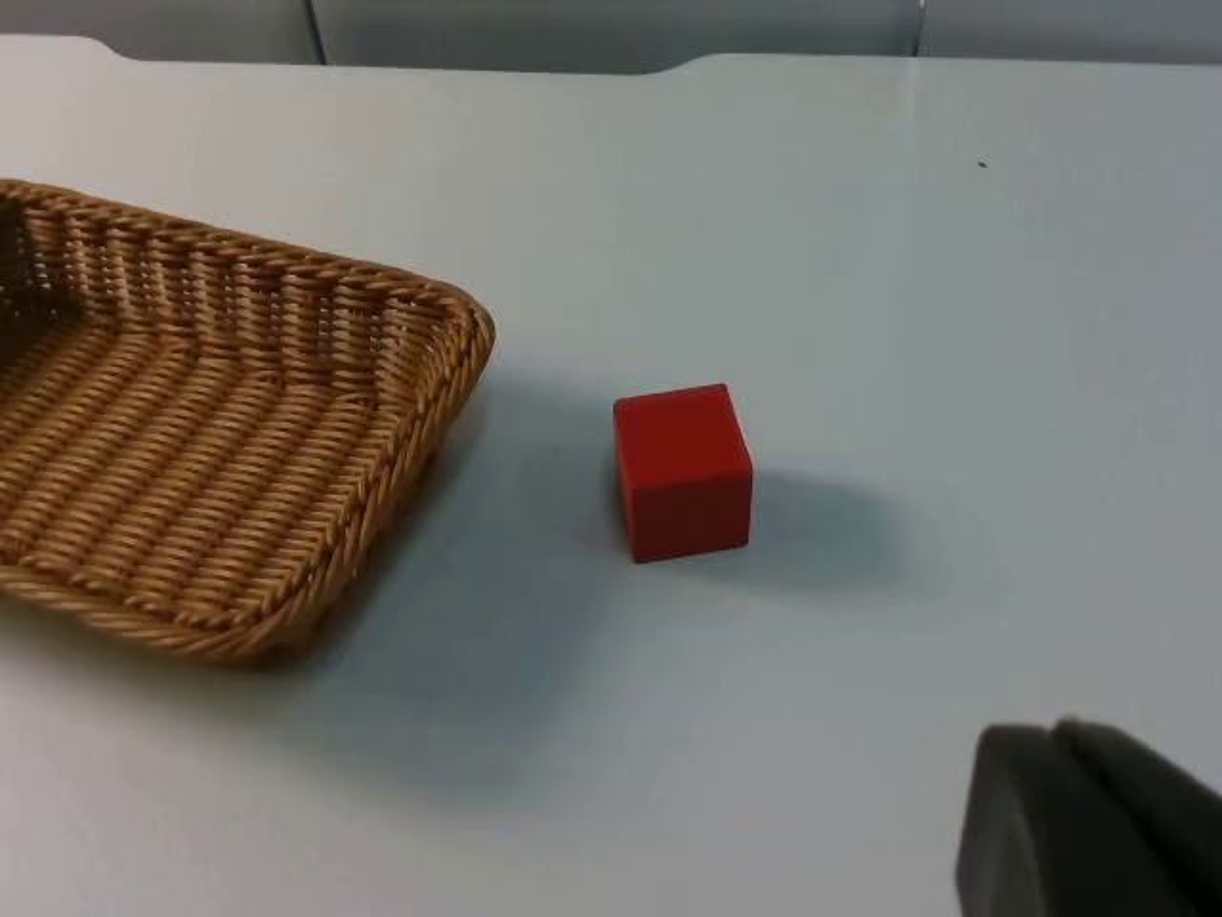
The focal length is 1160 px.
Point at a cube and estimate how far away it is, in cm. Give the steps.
Position in the image: (684, 470)
Edge pixels: (672, 390), (696, 553)
Span in the image = sqrt((696 - 672)**2 + (553 - 390)**2) = 165 px
Actual span ~ 6.9 cm
Depth = focal length * actual span / span in the image = 1160 * 6.9 / 165 = 48.5 cm
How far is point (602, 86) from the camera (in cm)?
75.2
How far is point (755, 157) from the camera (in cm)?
69.3
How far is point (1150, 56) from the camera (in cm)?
75.7
